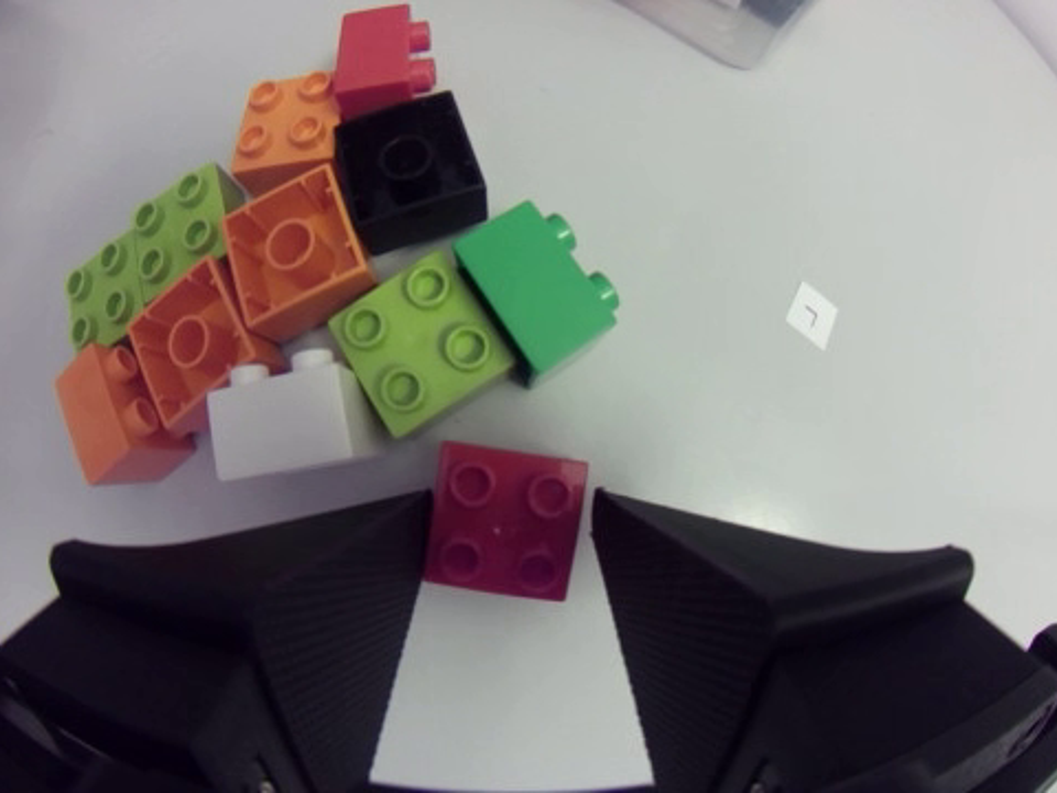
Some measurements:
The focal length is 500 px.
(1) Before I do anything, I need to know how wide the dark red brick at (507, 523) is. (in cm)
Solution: ~3.7 centimetres.
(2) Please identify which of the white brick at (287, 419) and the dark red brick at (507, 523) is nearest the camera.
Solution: The white brick.
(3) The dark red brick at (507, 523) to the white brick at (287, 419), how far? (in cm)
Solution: ~5.9 centimetres.
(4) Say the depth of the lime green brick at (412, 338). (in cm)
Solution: ~10.6 centimetres.
